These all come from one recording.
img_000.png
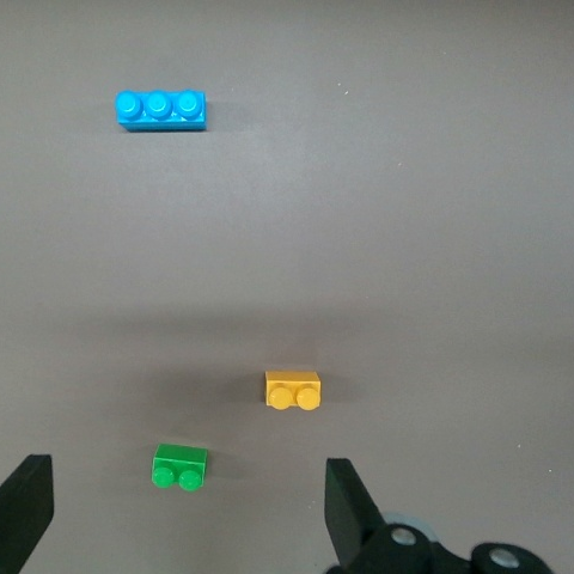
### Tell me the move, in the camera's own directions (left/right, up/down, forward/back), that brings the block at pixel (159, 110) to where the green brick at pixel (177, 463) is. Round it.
Right: 0 inches, down: 16 inches and forward: 3 inches.

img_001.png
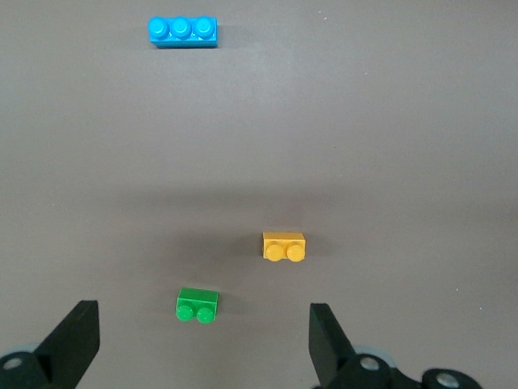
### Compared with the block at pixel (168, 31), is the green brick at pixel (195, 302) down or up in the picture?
Down.

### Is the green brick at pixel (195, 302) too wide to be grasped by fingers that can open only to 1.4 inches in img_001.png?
Yes.

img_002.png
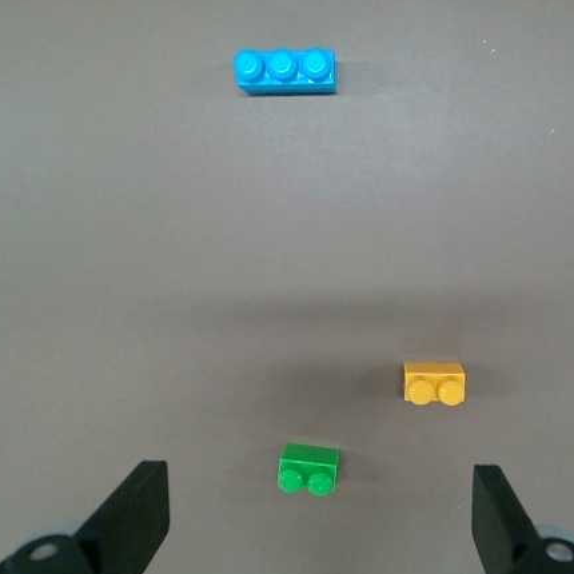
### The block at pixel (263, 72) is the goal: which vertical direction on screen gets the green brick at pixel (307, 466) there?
Up.

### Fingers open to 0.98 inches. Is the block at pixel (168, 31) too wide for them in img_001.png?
Yes.

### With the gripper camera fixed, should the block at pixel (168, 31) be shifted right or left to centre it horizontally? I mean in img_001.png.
Right.

